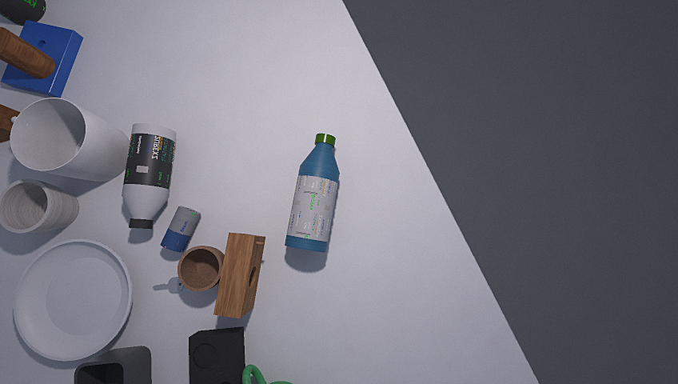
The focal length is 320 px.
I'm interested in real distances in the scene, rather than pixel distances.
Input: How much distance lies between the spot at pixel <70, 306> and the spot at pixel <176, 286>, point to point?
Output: about 156 mm
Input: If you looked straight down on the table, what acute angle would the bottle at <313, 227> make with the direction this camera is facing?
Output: about 11°
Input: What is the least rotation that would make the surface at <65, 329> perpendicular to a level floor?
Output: about 88°
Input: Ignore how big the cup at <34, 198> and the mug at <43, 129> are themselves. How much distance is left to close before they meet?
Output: about 19 mm
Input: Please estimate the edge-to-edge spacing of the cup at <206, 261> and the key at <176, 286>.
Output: about 21 mm
